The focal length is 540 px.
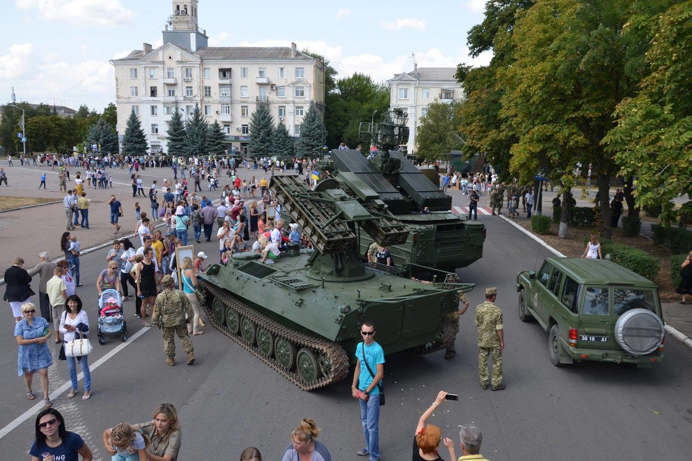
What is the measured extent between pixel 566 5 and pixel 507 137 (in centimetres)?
578

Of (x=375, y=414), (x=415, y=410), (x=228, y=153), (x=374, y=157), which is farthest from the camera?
(x=228, y=153)

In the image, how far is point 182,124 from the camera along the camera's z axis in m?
62.1

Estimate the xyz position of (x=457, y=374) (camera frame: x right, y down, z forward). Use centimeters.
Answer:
(195, 252, 950)

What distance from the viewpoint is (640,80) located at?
1521 centimetres

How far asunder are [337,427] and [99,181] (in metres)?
36.7

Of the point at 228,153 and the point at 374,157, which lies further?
the point at 228,153

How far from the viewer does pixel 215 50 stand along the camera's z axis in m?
74.5

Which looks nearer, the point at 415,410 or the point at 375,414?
the point at 375,414

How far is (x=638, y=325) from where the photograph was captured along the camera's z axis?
866 centimetres

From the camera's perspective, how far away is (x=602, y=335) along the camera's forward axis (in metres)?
8.90

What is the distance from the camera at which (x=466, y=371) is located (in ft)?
31.5

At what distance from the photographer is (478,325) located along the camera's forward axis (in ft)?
28.8

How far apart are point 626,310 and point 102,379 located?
8758 millimetres

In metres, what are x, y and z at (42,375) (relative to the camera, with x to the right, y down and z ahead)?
(-4.43, 2.12, 7.88)

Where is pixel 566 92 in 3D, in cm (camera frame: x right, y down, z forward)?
(727, -455, 1787)

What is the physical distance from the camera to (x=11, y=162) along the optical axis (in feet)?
200

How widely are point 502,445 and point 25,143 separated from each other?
3365 inches

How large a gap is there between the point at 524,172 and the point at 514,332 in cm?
920

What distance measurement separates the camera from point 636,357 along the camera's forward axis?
8.83 meters

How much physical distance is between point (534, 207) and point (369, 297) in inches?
929

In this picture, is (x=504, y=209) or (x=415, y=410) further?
(x=504, y=209)

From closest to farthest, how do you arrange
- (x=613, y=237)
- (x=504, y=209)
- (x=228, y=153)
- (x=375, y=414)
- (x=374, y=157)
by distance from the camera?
(x=375, y=414) → (x=374, y=157) → (x=613, y=237) → (x=504, y=209) → (x=228, y=153)
